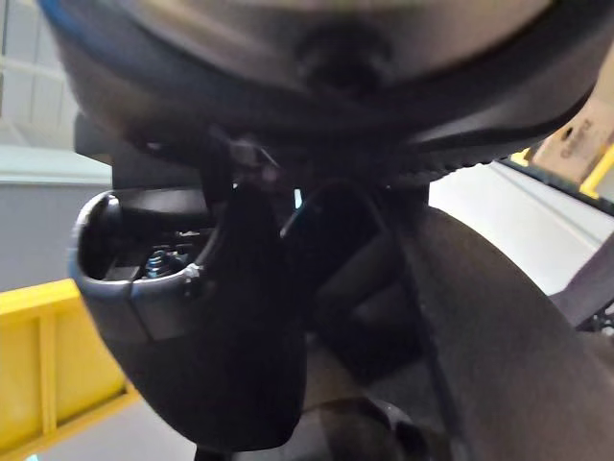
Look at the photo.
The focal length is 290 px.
Operator: Depth estimate for the point at [550, 324], please. [m]
Robot: ~0.068 metres
Operator: What's the z-distance of the point at [245, 90] from the camera? [m]
Robot: ~0.056 metres
Operator: Estimate the distance from the camera to the point at [461, 310]. [m]
Robot: ~0.064 metres
Operator: Give an estimate of the distance between the point at [129, 208] and the point at [461, 310]. [m]
Robot: ~0.080 metres
Operator: The point at [468, 130] is how far from the camera? [m]
Robot: ~0.060 metres
Operator: Estimate the camera's range to the point at [111, 159]. [m]
Robot: ~0.072 metres
Operator: Distance of the point at [129, 208] from the lens? [m]
Robot: ~0.070 metres
